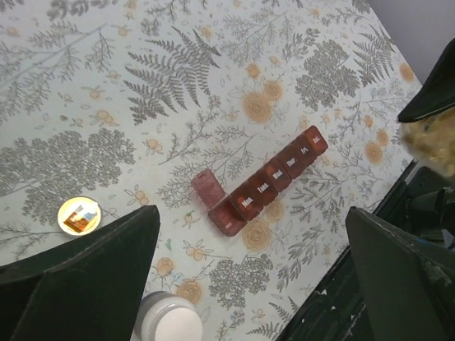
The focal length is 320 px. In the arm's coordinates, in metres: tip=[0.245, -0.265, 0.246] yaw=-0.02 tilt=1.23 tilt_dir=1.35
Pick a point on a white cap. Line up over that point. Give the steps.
White cap: pixel (178, 330)
Where the gripper would land: (149, 248)
Gap right in the picture ≈ 0.011 m
Gap up in the picture ≈ -0.069 m
Picture right, in the arm's axes = (cos(yaw), sin(yaw)) = (cos(-0.02), sin(-0.02)) = (1.000, -0.020)
Picture up, in the arm's axes = (-sin(yaw), cos(yaw)) = (0.020, 1.000)
Move = gap right × picture right + gap up × picture up = 0.011 × (1.000, -0.020) + (-0.069) × (0.020, 1.000) = (0.010, -0.069) m
New position = tip + move = (0.245, -0.265) + (0.010, -0.069) = (0.255, -0.334) m
Distance to move = √(0.010² + (-0.069)²) = 0.070 m
Lined up to begin with (within 0.02 m)? 0.070 ≥ 0.02, so no
